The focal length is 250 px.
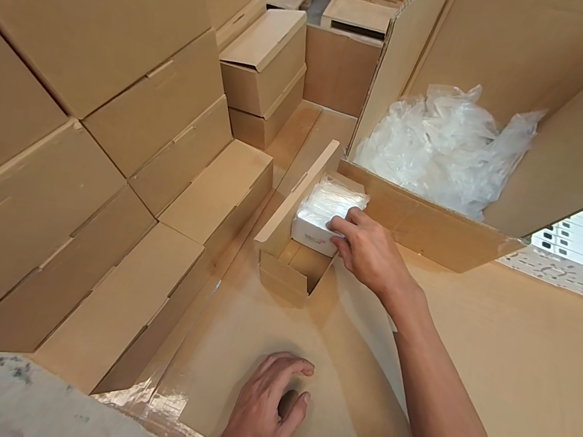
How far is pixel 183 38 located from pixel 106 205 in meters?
0.222

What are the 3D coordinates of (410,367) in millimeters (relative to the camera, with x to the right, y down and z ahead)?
(146, 183, 311)

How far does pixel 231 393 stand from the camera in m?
0.384

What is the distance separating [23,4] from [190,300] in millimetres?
393

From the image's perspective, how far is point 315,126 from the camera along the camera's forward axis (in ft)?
2.221

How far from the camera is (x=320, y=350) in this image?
42.1 cm

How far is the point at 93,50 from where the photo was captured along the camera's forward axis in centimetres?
22.4

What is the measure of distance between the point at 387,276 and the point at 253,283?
24.4 centimetres

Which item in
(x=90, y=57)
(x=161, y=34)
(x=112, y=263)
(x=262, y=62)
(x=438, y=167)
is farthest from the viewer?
(x=438, y=167)

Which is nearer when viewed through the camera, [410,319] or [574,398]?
[410,319]

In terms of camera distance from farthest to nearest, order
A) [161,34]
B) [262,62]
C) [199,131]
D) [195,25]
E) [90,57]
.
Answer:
[262,62] → [199,131] → [195,25] → [161,34] → [90,57]

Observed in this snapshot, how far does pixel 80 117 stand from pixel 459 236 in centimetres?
52.7

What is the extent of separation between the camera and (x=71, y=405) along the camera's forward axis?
0.974m

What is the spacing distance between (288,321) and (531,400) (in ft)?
1.443

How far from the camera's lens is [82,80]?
0.226 meters

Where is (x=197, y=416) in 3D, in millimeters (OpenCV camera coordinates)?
(-136, 288, 370)

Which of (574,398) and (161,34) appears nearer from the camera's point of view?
(161,34)

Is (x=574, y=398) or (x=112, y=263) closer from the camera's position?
(x=112, y=263)

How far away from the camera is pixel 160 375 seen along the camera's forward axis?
38.8 centimetres

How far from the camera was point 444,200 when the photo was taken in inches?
21.31

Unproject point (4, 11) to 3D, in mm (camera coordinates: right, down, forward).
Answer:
(-189, -136, 167)

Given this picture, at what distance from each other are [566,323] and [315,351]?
1.609 ft

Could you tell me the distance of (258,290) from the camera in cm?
45.8
